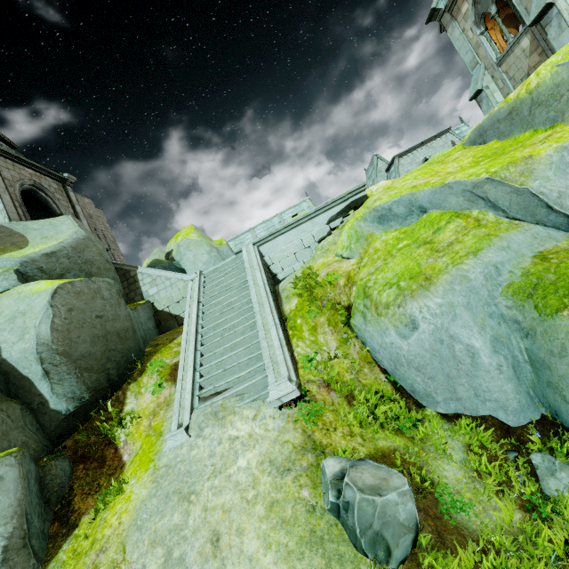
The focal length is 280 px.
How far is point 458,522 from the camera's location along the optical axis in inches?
165

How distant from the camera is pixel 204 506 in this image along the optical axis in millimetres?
4766

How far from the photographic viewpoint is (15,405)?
6.40 m

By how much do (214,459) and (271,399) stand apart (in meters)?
1.51

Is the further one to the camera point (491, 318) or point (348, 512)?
point (491, 318)

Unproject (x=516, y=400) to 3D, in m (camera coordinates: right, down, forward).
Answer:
(4.04, 2.02, 4.96)

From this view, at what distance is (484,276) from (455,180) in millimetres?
2757

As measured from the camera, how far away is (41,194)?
1472cm

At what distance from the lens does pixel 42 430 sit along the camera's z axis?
267 inches

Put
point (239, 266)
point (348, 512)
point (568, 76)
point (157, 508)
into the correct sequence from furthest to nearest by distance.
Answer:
1. point (239, 266)
2. point (568, 76)
3. point (157, 508)
4. point (348, 512)

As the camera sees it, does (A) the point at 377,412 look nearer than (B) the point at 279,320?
Yes

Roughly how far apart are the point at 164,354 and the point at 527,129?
39.0 feet

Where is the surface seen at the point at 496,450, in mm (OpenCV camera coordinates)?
(3677, 2875, 4934)

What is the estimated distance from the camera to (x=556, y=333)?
4.28 metres

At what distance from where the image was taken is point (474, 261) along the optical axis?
5.41m

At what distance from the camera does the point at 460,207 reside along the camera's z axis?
22.4 ft

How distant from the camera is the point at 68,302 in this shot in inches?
292

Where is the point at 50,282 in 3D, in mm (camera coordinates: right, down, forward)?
(-6446, -61, 7828)

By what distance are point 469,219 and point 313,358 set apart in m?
4.85

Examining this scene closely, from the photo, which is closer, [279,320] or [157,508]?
[157,508]

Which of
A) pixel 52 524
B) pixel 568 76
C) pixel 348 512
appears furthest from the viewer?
pixel 568 76

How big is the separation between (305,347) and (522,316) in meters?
4.60

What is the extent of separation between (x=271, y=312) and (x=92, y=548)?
5.76 metres
